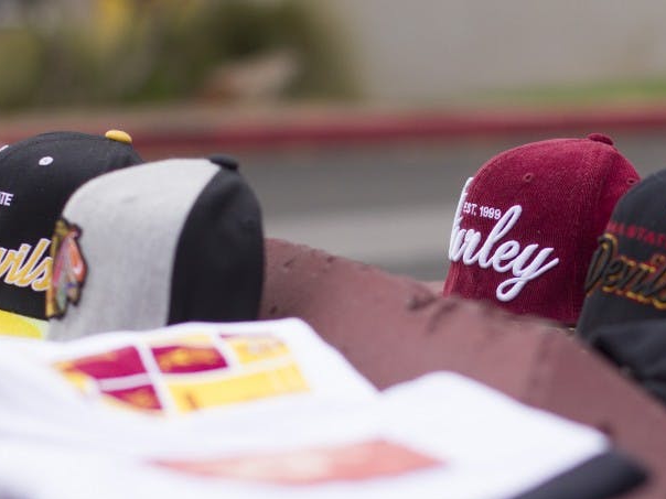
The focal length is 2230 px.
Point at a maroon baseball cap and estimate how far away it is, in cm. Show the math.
Pixel: (536, 224)
Edge pixels: (476, 296), (607, 136)
Apparent size = √((607 - 476)² + (296 - 136)²) = 207 px
True size ≈ 17.7 cm
Depth = focal length · true size / apparent size = 2230 · 17.7 / 207 = 190.7 cm
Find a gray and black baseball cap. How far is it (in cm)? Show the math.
Pixel: (158, 250)
Edge pixels: (50, 285), (259, 215)
Apparent size = √((259 - 50)² + (285 - 215)²) = 220 px
True size ≈ 16.8 cm
Depth = focal length · true size / apparent size = 2230 · 16.8 / 220 = 170.3 cm
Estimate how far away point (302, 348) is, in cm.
156.5
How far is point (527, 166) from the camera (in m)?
1.943
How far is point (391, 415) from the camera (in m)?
1.453
